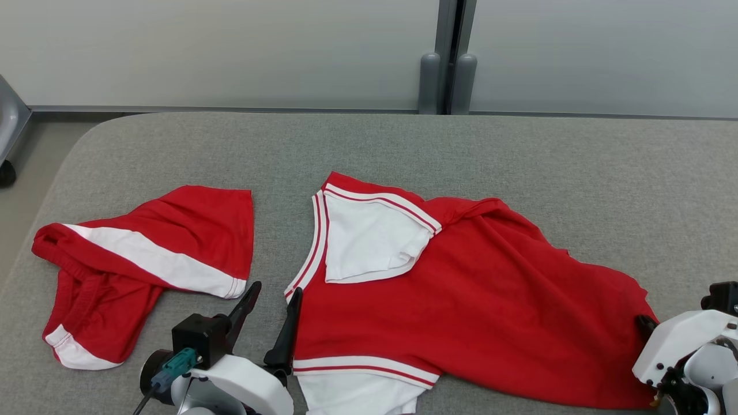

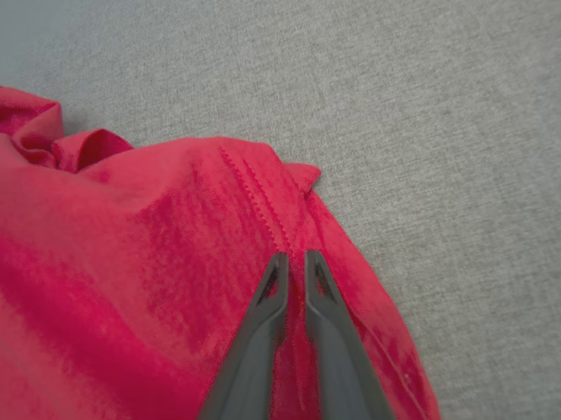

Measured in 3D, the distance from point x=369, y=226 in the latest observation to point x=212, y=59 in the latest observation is 4.7 inches.
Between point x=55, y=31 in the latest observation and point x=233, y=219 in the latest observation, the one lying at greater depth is point x=55, y=31 in the latest observation.
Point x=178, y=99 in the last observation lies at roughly 6.0 inches from the camera.
